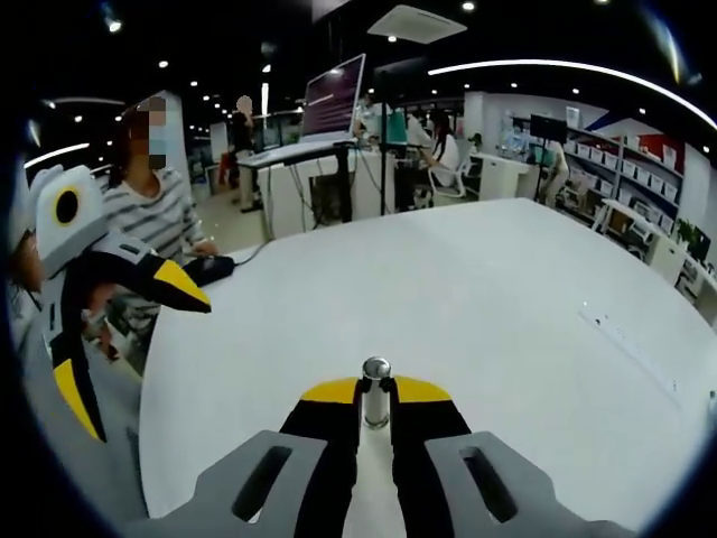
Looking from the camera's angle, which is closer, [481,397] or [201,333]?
[481,397]

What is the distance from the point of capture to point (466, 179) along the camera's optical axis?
3.19 meters

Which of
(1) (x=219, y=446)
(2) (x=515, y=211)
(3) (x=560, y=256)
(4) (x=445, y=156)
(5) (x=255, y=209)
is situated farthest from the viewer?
(5) (x=255, y=209)

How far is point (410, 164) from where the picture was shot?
208.2cm

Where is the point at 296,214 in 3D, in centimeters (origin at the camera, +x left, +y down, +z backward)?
(61.5, -48.2, -185.3)

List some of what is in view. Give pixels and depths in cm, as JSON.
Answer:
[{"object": "silver upright metal pin", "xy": [378, 373], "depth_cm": 10.7}]

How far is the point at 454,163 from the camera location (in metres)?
1.87

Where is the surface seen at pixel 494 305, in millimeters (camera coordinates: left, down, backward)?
(-162, 42, -279)

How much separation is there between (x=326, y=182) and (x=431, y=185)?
959mm

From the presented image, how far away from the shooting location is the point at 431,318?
0.865 ft

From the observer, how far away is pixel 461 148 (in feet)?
6.25

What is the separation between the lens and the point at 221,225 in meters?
2.63

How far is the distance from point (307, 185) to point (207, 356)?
1778 mm

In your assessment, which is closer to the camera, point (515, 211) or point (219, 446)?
point (219, 446)

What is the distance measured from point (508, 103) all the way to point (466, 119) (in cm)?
117.3

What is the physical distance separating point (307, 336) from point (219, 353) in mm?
106

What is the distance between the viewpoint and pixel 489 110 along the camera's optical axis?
4149 mm

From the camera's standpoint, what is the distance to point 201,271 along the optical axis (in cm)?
31.5
